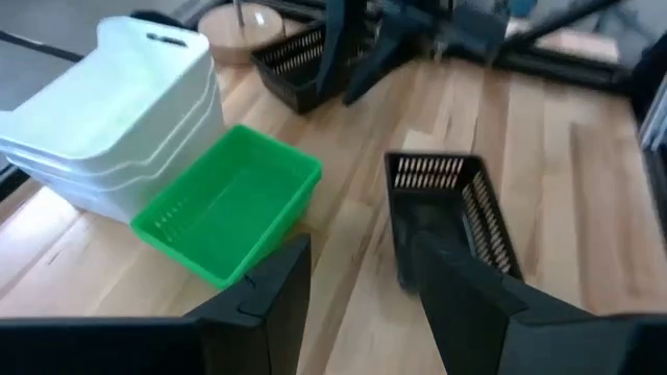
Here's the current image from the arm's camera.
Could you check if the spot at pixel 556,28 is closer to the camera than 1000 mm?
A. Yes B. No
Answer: A
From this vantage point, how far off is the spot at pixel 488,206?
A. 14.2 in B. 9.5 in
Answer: A
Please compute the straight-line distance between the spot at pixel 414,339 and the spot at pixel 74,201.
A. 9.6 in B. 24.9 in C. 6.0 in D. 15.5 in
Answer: D
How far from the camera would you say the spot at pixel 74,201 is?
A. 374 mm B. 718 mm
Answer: A
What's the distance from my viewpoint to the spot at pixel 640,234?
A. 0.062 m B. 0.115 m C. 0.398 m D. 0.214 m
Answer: C
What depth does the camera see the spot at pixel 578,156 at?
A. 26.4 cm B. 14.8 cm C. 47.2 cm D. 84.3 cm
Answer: C
